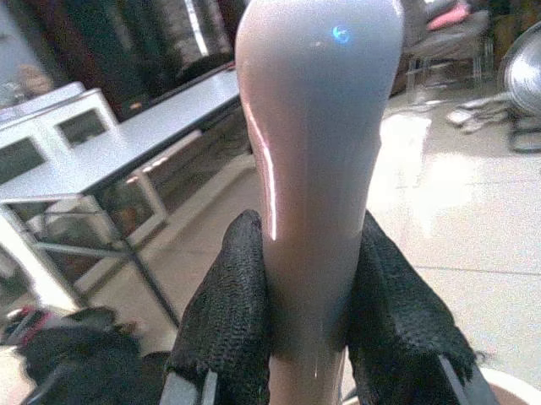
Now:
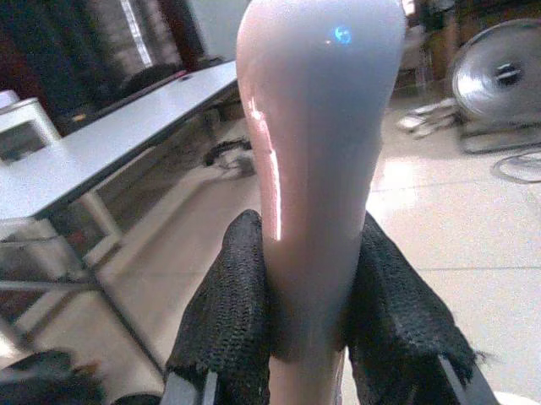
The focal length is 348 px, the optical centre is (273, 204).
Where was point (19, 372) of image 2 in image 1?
[73, 322]
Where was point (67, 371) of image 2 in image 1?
[110, 326]
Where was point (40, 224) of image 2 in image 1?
[88, 199]
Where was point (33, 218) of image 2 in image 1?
[82, 194]
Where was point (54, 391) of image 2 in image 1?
[99, 341]
